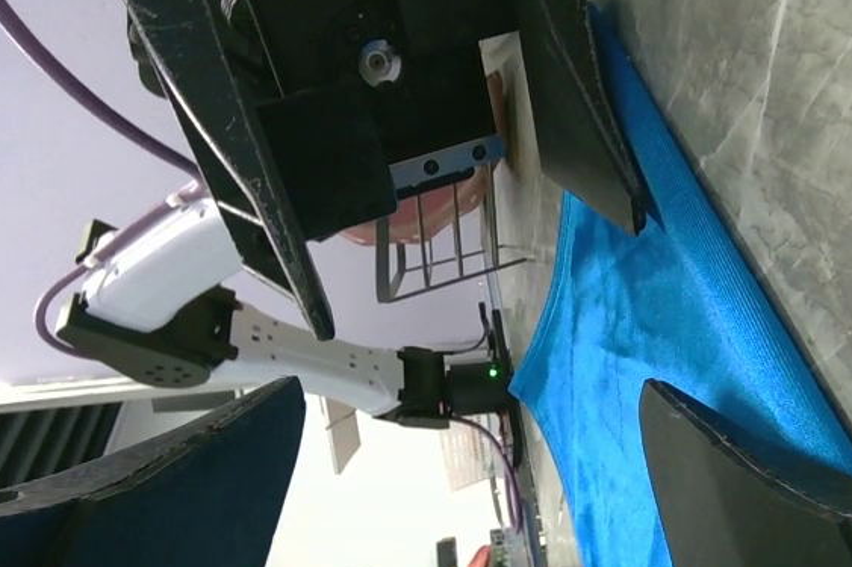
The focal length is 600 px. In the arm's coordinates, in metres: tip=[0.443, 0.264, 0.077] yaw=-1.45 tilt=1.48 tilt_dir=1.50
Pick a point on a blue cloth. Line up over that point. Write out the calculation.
Blue cloth: at (668, 306)
Where the gripper would land: (698, 377)
Error right in the picture ≈ -0.026 m
Error up in the picture ≈ 0.004 m
Picture right, in the arm's axes = (cos(yaw), sin(yaw)) = (cos(-1.45), sin(-1.45)) = (0.121, -0.993)
Picture up, in the arm's axes = (-sin(yaw), cos(yaw)) = (0.993, 0.121)
Move = error right · picture right + error up · picture up = -0.026 · (0.121, -0.993) + 0.004 · (0.993, 0.121) = (0.001, 0.026) m
Target = tip + move = (0.443, 0.264) + (0.001, 0.026) = (0.444, 0.290) m
Distance to move = √(0.001² + 0.026²) = 0.026 m
Lined up before the move (within 0.02 m)? 0.026 ≥ 0.02, so no
